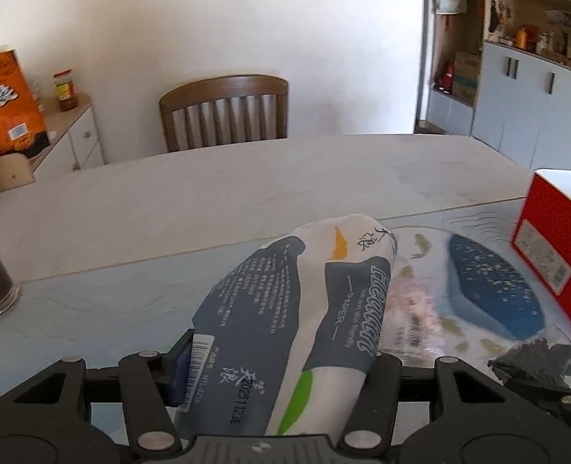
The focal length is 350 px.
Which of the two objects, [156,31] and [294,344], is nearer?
[294,344]

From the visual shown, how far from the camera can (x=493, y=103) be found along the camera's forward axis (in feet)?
7.092

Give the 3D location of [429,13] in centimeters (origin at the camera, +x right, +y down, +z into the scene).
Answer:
(129.5, -192.7, 247.6)

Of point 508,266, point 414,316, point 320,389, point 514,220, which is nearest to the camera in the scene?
point 320,389

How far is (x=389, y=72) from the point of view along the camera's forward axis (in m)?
1.275

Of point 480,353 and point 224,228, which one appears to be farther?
point 224,228

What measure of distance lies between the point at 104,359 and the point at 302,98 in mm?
1192

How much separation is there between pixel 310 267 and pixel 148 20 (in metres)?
1.186

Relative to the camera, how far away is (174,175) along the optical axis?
1.780 ft

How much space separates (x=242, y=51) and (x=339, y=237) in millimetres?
1177

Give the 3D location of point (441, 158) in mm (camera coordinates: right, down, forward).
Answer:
(299, -143, 616)

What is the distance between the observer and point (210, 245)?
0.394 m

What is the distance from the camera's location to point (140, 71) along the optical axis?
3.400ft

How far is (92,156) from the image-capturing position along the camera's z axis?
3.316ft

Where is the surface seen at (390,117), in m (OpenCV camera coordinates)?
(0.450, -0.486, 1.392)

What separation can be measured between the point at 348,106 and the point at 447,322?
118.2 cm

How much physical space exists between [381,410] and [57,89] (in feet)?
4.039

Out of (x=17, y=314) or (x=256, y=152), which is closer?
(x=17, y=314)

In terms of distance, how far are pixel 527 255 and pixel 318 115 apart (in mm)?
1074

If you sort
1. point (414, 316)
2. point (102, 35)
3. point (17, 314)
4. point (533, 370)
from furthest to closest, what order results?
point (102, 35)
point (17, 314)
point (414, 316)
point (533, 370)

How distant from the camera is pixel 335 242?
0.120 metres

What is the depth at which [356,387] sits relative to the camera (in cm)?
7.9

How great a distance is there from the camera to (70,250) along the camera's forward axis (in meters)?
0.386
